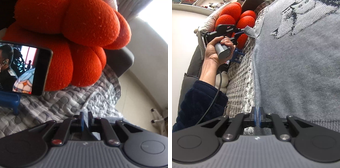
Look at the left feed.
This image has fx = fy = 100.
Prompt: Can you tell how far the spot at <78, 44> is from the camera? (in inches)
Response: 9.4 in

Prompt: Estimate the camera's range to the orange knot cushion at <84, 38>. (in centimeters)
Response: 16.7 cm

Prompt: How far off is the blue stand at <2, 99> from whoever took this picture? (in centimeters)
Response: 10.8 cm

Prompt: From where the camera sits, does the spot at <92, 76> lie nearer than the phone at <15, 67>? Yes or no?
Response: No

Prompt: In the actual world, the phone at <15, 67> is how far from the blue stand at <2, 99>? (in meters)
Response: 0.055 m

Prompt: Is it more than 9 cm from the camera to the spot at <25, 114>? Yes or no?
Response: Yes

